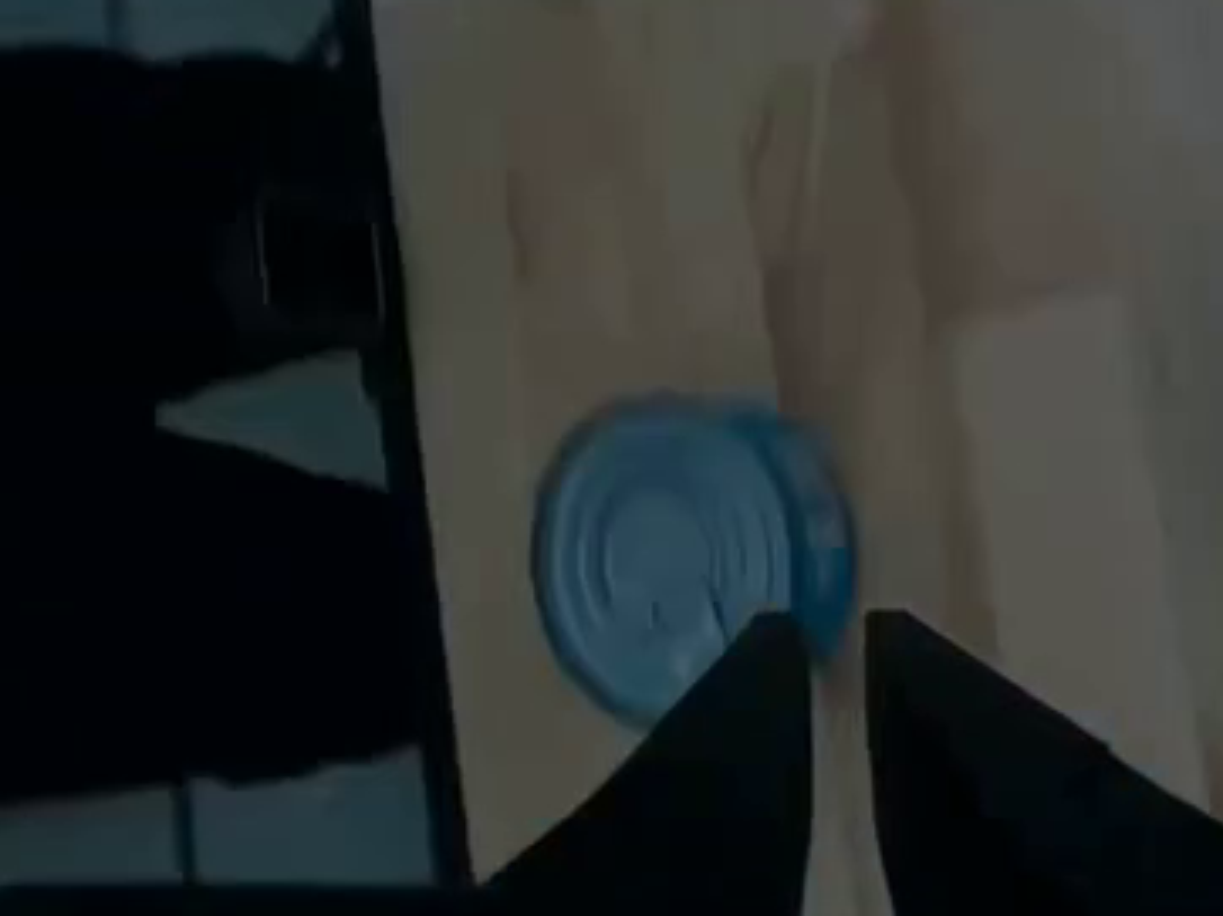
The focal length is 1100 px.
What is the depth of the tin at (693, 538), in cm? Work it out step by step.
True size ≈ 8.8 cm
Opposite edges: (538, 602), (835, 480)
Size in pixels = √((835 - 538)² + (602 - 480)²) = 321 px
Depth = focal length × true size / size in pixels = 1100 × 8.8 / 321 = 30.2 cm
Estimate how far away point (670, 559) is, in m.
0.28
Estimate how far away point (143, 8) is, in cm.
210.1
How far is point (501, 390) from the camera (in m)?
0.36
